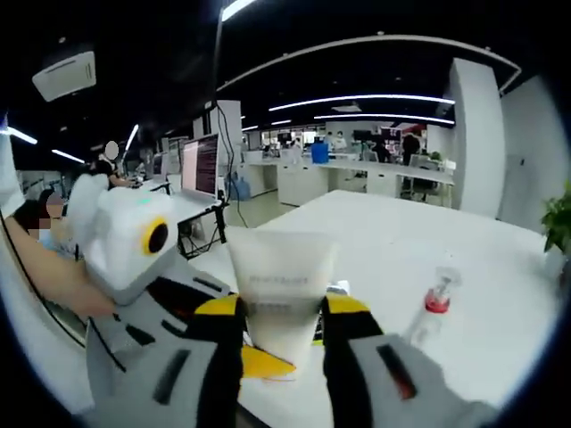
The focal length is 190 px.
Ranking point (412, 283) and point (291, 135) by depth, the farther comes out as point (291, 135).
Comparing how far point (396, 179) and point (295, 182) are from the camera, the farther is point (295, 182).
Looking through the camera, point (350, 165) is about 2.66 m away.
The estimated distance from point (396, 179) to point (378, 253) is 2.01 m.
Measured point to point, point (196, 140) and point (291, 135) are 4.87 m apart.
